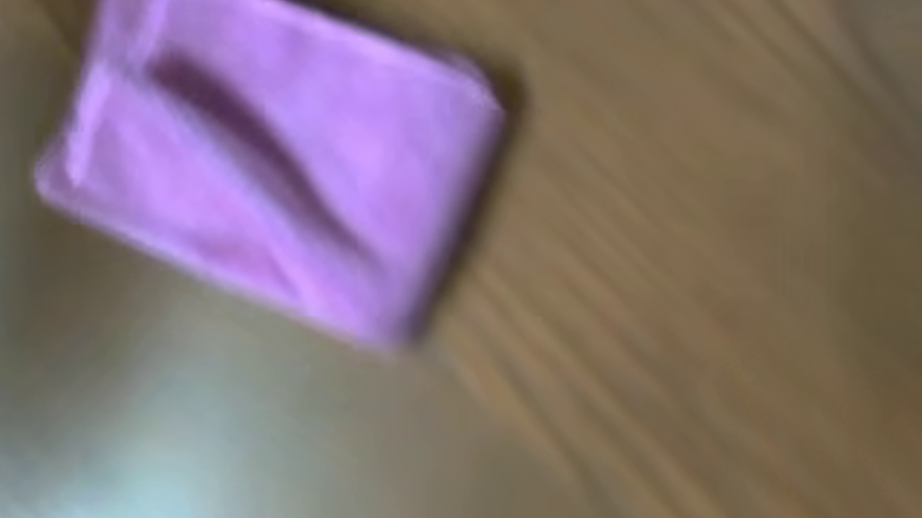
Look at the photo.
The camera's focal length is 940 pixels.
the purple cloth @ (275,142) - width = 145 millimetres
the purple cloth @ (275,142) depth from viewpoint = 357 millimetres
